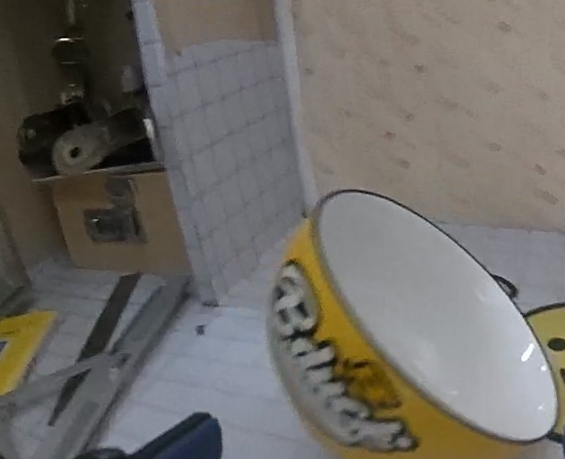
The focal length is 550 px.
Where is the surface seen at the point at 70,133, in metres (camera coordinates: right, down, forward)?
(-0.135, -0.062, 0.323)

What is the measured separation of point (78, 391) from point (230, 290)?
13.2cm

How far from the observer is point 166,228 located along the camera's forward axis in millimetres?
398

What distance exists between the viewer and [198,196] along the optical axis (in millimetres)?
340

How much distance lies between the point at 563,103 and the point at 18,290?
0.436 meters

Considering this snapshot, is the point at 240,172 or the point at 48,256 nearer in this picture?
the point at 240,172

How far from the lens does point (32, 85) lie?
0.452m

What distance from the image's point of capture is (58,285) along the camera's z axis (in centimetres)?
44.1

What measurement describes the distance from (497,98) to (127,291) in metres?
0.303

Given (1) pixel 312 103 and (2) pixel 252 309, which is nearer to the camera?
(2) pixel 252 309

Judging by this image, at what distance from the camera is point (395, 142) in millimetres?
406

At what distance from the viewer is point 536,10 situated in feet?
1.028

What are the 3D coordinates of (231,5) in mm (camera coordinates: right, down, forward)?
(-40, -155, 357)

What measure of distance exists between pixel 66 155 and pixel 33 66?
7.52 inches

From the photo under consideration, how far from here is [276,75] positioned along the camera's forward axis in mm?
415

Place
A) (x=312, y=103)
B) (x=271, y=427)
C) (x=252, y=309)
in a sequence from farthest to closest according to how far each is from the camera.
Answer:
(x=312, y=103) > (x=252, y=309) > (x=271, y=427)

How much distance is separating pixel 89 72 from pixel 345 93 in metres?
0.234

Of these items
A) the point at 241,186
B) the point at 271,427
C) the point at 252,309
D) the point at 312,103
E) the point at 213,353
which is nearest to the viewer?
the point at 271,427

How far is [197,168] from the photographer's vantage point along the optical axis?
336 mm

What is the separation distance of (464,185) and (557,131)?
0.274 ft

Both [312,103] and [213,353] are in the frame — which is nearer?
[213,353]

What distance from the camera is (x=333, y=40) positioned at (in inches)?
15.45

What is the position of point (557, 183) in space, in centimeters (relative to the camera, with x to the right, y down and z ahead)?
(19.7, -3.7, 36.0)
